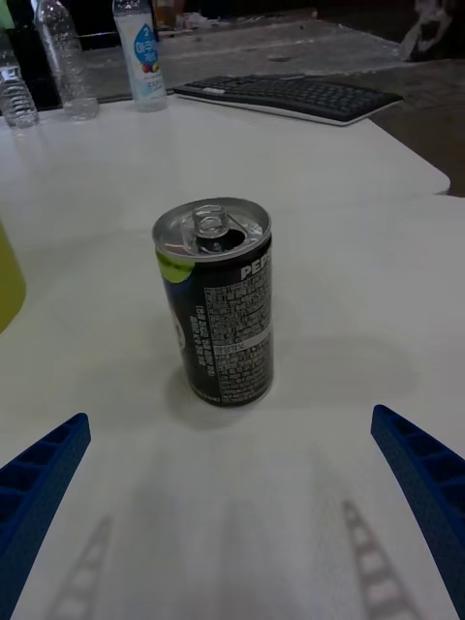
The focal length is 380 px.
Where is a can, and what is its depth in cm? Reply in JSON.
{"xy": [215, 269], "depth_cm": 15.1}
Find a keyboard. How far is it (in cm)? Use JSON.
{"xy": [307, 98], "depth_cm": 61.6}
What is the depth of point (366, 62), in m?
4.075
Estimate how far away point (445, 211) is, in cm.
35.8
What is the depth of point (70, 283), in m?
0.325
